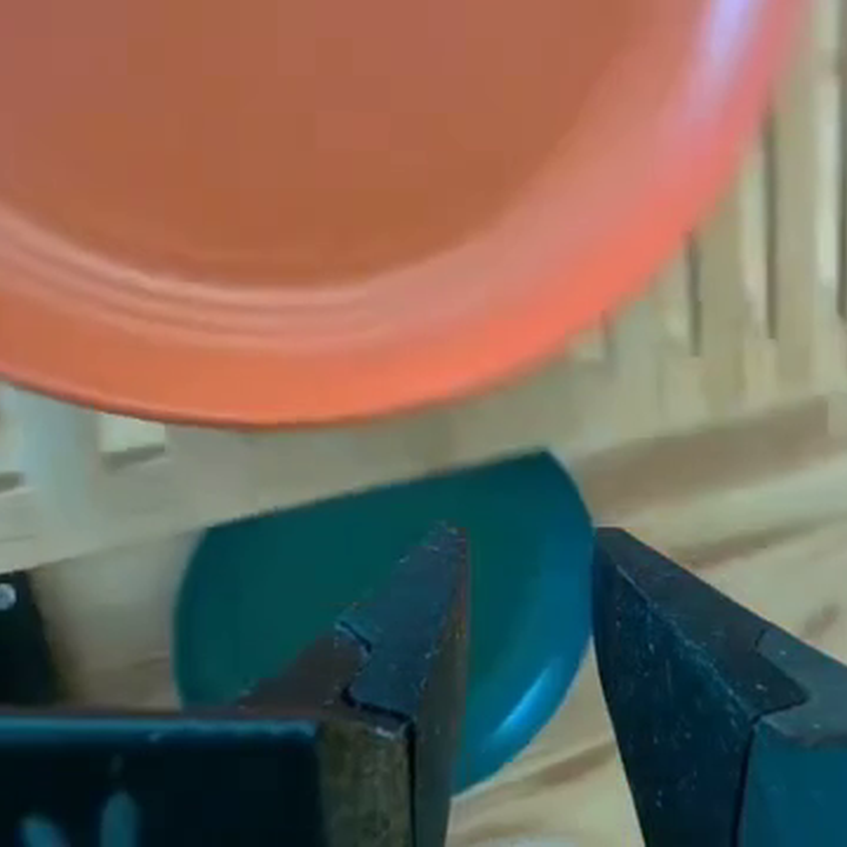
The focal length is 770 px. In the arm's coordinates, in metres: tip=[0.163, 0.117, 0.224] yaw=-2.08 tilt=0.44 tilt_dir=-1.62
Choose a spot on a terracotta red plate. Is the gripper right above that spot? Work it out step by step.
Terracotta red plate: at (222, 210)
Where the gripper would land: (389, 465)
Error right in the picture ≈ -0.036 m
Error up in the picture ≈ 0.054 m
Picture right, in the arm's axes = (cos(yaw), sin(yaw)) = (cos(-2.08), sin(-2.08)) = (-0.487, -0.873)
Picture up, in the arm's axes = (-sin(yaw), cos(yaw)) = (0.873, -0.487)
Move = error right · picture right + error up · picture up = -0.036 · (-0.487, -0.873) + 0.054 · (0.873, -0.487) = (0.065, 0.005) m
Target = tip + move = (0.163, 0.117) + (0.065, 0.005) = (0.228, 0.122) m
Distance to move = √(0.065² + 0.005²) = 0.065 m
Lined up (within 0.02 m)? 0.065 ≥ 0.02, so no
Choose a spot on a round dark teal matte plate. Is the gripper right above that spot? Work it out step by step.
Round dark teal matte plate: at (285, 565)
Where the gripper would land: (389, 465)
Error right in the picture ≈ -0.001 m
Error up in the picture ≈ -0.076 m
Picture right, in the arm's axes = (cos(yaw), sin(yaw)) = (cos(-2.08), sin(-2.08)) = (-0.487, -0.873)
Picture up, in the arm's axes = (-sin(yaw), cos(yaw)) = (0.873, -0.487)
Move = error right · picture right + error up · picture up = -0.001 · (-0.487, -0.873) + (-0.076) · (0.873, -0.487) = (-0.066, 0.038) m
Target = tip + move = (0.163, 0.117) + (-0.066, 0.038) = (0.097, 0.155) m
Distance to move = √((-0.066)² + 0.038²) = 0.076 m
Lined up (within 0.02 m)? 0.076 ≥ 0.02, so no
